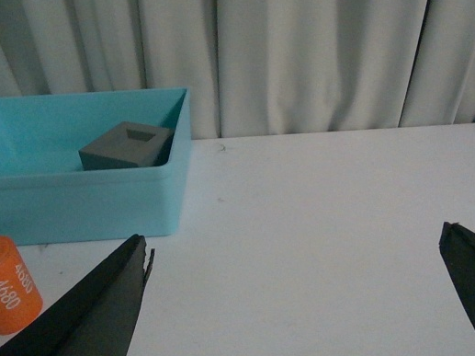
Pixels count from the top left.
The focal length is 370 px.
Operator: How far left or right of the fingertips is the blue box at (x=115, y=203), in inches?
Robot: Probably 6.2in left.
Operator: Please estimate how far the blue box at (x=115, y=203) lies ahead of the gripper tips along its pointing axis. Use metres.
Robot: Something like 0.249m.
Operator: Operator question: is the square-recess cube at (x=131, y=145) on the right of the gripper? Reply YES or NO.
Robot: NO
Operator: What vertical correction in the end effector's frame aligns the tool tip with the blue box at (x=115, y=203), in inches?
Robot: Go 7.1in down.
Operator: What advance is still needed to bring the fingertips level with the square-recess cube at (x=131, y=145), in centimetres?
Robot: I'd say 33.3cm.
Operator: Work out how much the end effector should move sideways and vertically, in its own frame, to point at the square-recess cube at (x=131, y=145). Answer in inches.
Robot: The gripper should go 6.3in left and 6.0in down.
